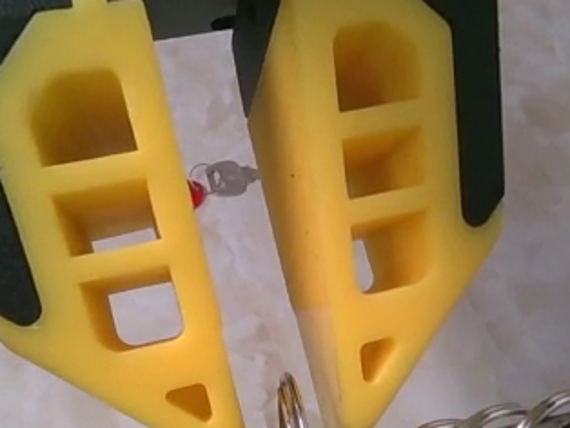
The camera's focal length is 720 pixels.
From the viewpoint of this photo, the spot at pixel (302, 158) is 9 cm away.
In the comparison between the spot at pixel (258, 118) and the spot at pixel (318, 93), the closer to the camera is the spot at pixel (318, 93).
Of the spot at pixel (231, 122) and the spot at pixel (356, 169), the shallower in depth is the spot at pixel (356, 169).
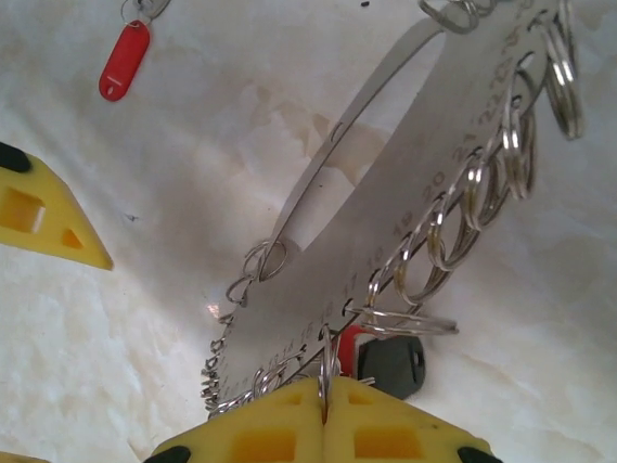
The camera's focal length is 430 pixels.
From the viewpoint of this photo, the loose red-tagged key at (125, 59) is 25 cm away.
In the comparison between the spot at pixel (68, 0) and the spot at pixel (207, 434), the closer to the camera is the spot at pixel (207, 434).
